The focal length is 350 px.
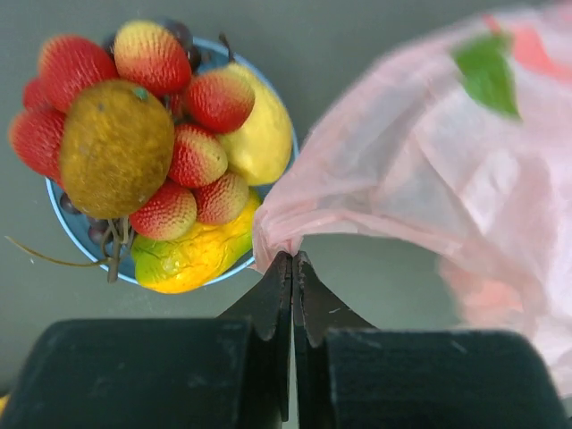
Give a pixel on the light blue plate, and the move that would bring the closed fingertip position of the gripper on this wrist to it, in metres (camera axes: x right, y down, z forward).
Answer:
(54, 195), offset (-0.188, -0.035, 0.124)

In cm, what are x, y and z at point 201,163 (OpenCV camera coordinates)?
(-4.9, -2.8, 19.1)

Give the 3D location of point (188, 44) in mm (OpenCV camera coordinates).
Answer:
(-70, -117, 238)

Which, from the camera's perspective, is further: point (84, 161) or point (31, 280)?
point (31, 280)

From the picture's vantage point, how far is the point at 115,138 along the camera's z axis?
15.3 cm

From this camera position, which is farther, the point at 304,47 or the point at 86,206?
the point at 304,47

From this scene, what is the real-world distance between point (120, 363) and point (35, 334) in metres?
0.36

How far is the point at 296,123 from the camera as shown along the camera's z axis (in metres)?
0.30

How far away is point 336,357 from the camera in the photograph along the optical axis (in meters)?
0.03

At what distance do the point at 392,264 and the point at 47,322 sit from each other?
12.30 inches

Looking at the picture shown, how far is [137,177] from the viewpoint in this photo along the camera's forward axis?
163 mm

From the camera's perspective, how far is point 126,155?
156 mm

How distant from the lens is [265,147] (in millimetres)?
236

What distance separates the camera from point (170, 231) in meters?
0.20

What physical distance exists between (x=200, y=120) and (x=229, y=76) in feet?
0.10

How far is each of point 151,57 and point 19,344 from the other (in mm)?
290

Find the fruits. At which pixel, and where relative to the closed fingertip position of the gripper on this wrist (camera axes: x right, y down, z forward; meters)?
(152, 152), offset (-0.065, -0.048, 0.013)

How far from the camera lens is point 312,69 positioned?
0.30 metres

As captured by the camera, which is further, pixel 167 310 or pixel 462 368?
pixel 167 310
